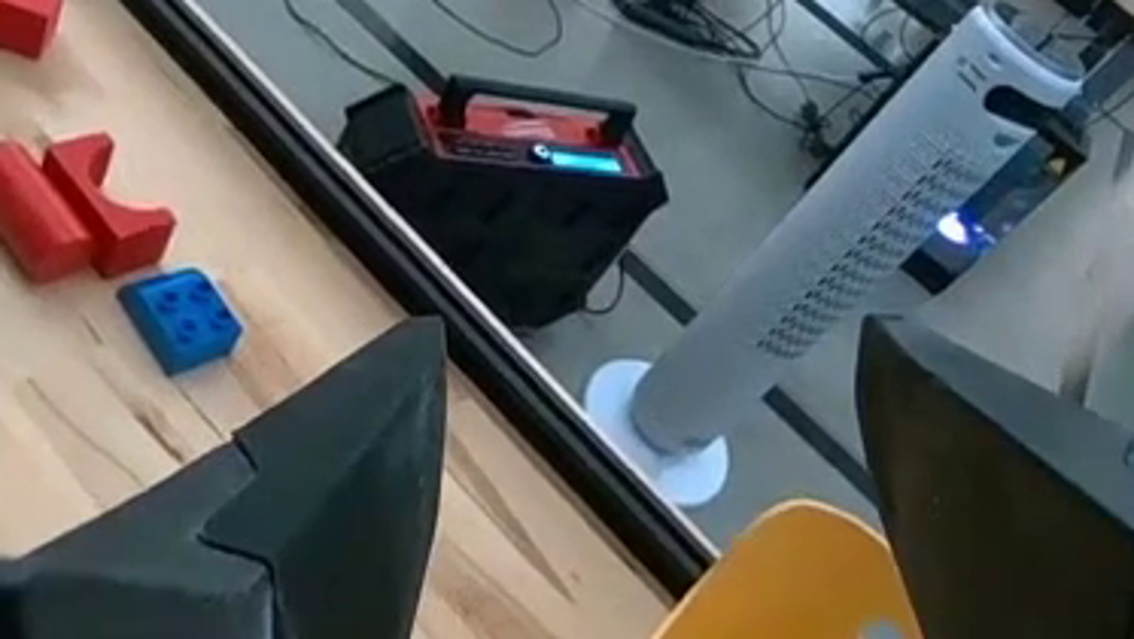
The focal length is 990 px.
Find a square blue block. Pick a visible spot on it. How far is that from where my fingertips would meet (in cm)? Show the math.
Where the fingertips would meet: pixel (648, 360), depth ≈ 10.9 cm
Square blue block: pixel (177, 308), depth ≈ 42.4 cm
Forward = object depth - fingertip depth = 42.4 - 10.9 = 31.5 cm
Right of the fingertips ≈ -17.2 cm
Down from the fingertips ≈ 3.2 cm
Distance = sqrt(forward^2 + right^2 + down^2) = sqrt(31.5^2 + (-17.2)^2 + 3.2^2) = 36.0 cm
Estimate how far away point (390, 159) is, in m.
1.368
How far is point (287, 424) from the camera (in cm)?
7.7
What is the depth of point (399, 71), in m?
2.252
